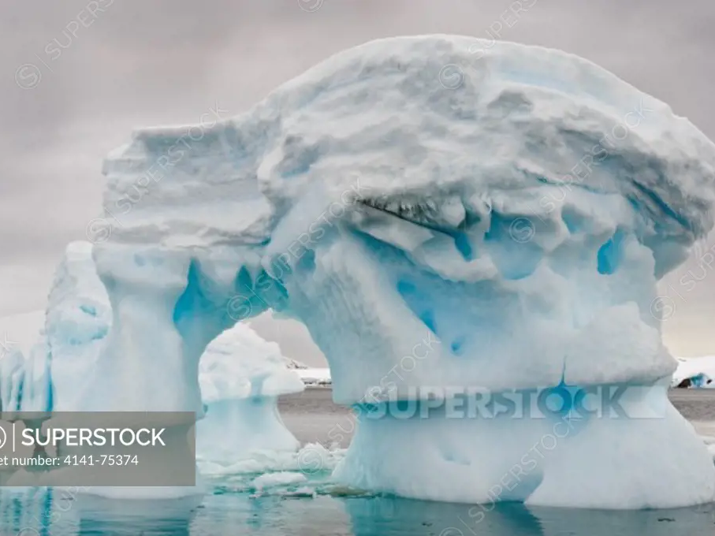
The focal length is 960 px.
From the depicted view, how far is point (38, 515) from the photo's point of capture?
12.0 m

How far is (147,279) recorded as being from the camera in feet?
44.7

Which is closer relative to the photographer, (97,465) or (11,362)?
(97,465)

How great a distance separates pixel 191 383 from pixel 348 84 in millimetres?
4975

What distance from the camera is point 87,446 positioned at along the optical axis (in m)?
14.5

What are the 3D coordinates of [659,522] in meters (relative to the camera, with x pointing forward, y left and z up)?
(10.54, -3.33, -2.81)

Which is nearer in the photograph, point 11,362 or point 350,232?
point 350,232

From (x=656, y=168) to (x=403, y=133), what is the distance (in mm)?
3264

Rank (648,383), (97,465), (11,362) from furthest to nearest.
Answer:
1. (11,362)
2. (97,465)
3. (648,383)

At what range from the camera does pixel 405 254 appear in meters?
12.7

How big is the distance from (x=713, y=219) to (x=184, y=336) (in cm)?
793

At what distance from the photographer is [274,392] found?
21.3 m

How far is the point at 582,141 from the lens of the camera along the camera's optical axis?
39.6ft

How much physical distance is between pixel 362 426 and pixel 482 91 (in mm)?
5423

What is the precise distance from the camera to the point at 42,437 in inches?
744

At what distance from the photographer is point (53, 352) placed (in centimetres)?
1798

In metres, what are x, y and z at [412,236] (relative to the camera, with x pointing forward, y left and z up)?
(12.34, -0.71, 0.40)

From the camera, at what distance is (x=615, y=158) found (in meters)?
12.2

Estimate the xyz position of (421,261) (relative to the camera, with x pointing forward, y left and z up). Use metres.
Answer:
(12.44, -0.83, 0.09)

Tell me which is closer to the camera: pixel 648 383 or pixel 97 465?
pixel 648 383

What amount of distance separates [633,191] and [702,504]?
4.05 meters

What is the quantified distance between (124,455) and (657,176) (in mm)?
8626

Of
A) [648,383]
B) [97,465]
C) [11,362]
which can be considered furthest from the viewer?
[11,362]
